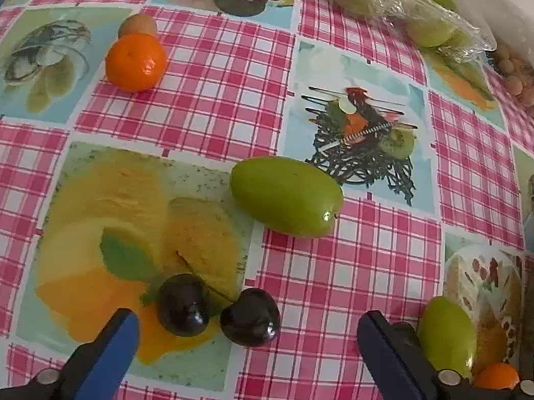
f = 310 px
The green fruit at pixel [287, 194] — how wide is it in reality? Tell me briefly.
Around 34mm, I'd say.
